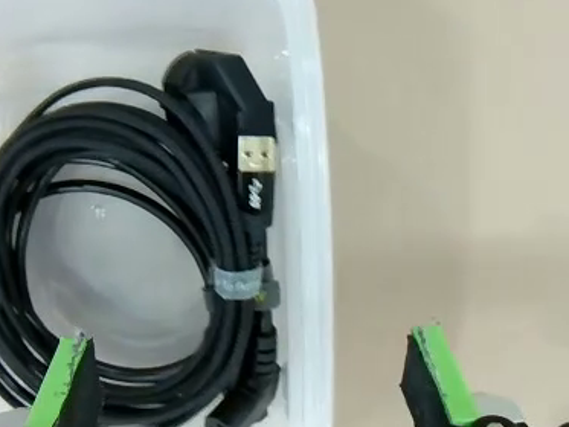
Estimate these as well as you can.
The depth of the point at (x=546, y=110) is 28.7 centimetres.
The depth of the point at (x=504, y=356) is 31.0 centimetres.
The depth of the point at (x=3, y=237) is 25.5 centimetres.
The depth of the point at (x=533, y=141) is 28.9 centimetres.
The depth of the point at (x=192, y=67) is 20.2 centimetres.
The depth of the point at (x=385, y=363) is 30.6 centimetres.
